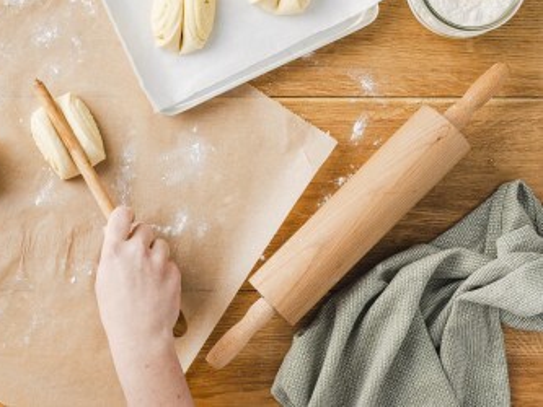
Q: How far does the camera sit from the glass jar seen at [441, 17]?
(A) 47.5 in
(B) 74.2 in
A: (A) 47.5 in
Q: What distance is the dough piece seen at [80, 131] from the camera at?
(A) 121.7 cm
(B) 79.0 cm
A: (A) 121.7 cm
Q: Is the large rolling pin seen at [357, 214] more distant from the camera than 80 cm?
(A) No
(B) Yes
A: (B) Yes
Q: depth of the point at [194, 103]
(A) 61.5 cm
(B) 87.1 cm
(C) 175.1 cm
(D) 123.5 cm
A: (D) 123.5 cm
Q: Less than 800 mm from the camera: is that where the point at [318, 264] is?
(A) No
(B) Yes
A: (A) No
